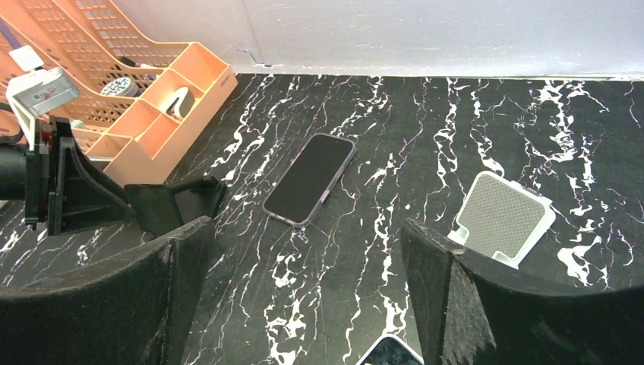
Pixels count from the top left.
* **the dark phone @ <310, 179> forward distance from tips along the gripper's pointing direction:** 215 mm
